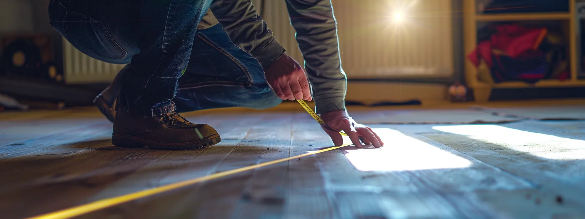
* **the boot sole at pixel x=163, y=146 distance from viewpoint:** 138 cm.
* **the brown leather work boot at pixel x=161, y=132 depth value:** 138 cm.
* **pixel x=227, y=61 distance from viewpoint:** 165 cm.
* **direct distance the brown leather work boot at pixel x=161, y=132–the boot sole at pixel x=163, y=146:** 4 cm.
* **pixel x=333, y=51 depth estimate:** 143 cm.
